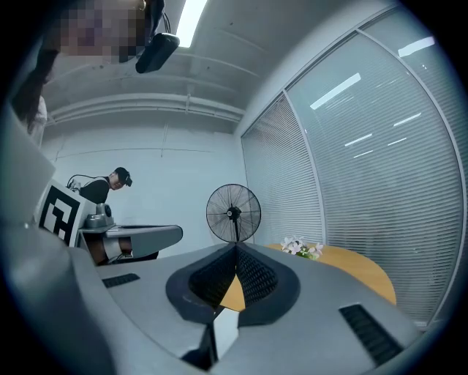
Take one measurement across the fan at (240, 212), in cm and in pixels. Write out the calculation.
Actual span ≈ 71.8 cm
Opposite edges: (206, 212), (260, 212)
Span in pixels = 260 - 206 = 54 px
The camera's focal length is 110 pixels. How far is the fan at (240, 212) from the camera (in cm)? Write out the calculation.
Depth = focal length · actual span / span in pixels = 110 · 71.8 / 54 = 146.3 cm
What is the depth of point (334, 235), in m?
0.663
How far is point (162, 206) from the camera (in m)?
1.424
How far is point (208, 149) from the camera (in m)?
1.893
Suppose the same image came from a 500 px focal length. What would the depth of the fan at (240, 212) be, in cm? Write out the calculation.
Depth = focal length · actual span / span in pixels = 500 · 71.8 / 54 = 664.8 cm
